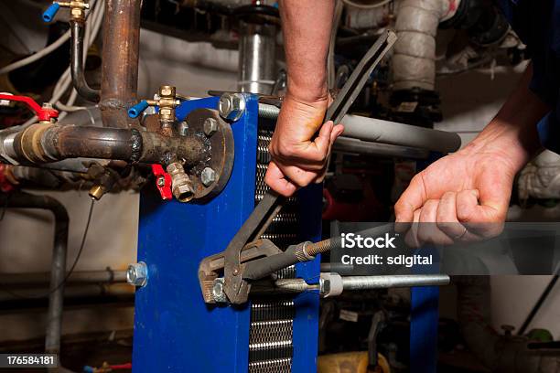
What's the distance from my viewpoint to the steel pipe at (101, 144)?
Somewhere near 1.36 m.
What's the distance from my viewpoint to the brass fitting at (166, 106)?
Somewhere near 1.45 m.
What's the distance from my viewpoint to the screw thread at (322, 246)?
Somewhere near 1.26 m.
What's the distance from my viewpoint to point (450, 233)?
Somewhere near 1.30 m.
What's the distance from my viewpoint to point (302, 100)?
Somewhere near 1.26 m.
